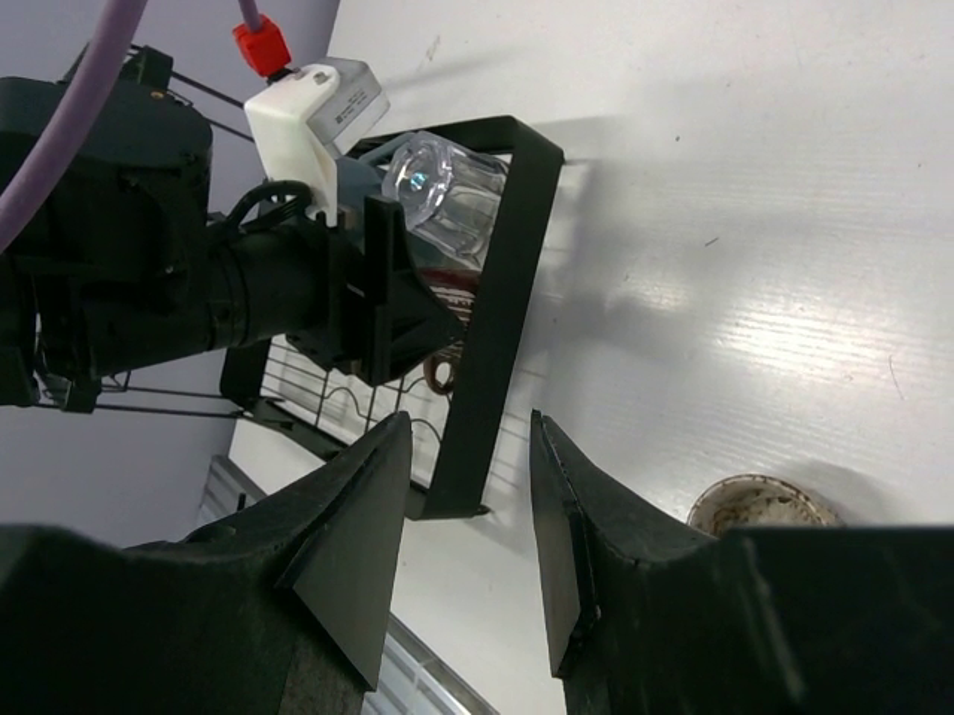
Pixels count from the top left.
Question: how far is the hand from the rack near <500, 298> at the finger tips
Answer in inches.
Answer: About 10.1 in.

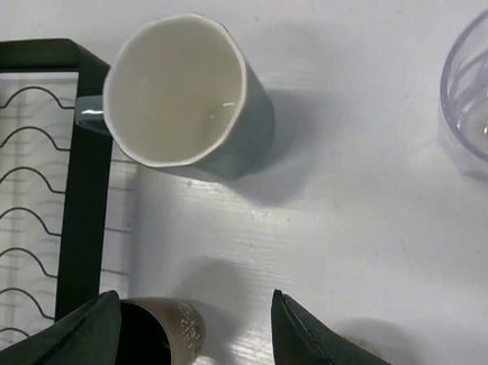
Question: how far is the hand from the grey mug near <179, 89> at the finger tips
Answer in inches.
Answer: About 6.7 in.

